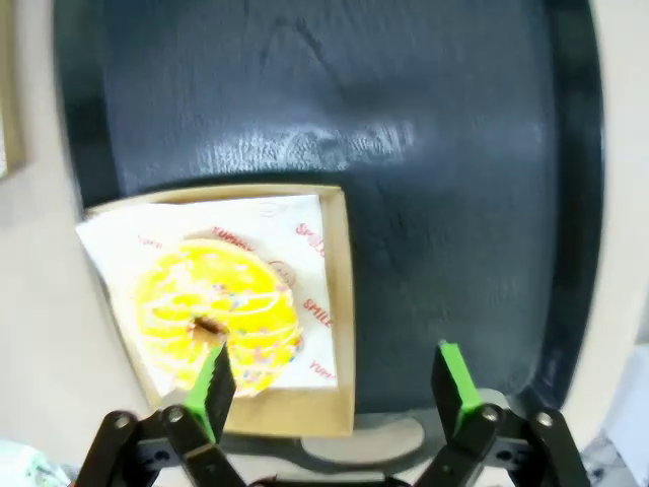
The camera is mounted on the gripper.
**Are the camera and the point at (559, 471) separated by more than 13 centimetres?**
no

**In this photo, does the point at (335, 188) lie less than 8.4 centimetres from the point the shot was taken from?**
no

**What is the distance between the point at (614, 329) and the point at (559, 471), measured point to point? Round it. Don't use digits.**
twenty-two centimetres

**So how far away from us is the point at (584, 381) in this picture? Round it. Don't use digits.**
twenty-three centimetres

